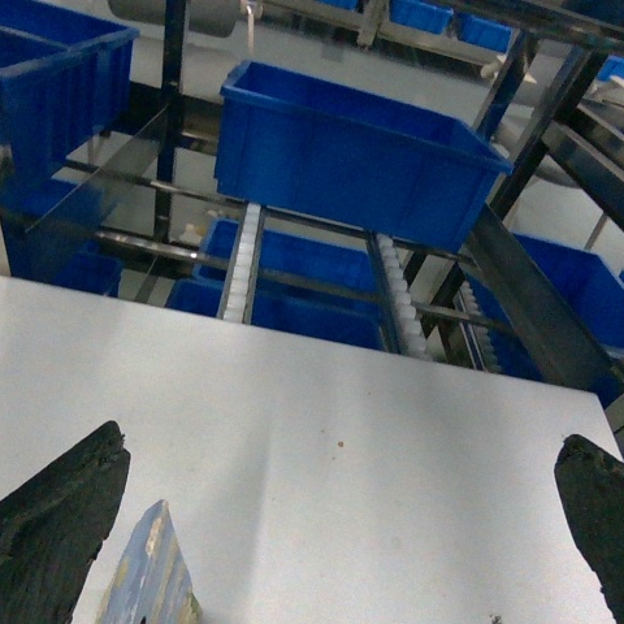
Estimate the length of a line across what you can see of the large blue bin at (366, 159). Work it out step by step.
Actual span ≈ 43.8 cm
Edge pixels: (221, 123), (490, 190)
Span in the image = √((490 − 221)² + (190 − 123)²) = 277 px
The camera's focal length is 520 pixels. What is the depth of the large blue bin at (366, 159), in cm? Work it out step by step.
Distance from the camera = focal length × actual span / span in the image = 520 × 43.8 / 277 = 82.2 cm
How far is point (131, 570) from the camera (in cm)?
19.6
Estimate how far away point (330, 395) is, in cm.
45.2
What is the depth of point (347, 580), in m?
0.349
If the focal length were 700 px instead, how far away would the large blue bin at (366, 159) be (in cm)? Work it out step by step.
Distance from the camera = focal length × actual span / span in the image = 700 × 43.8 / 277 = 110.7 cm
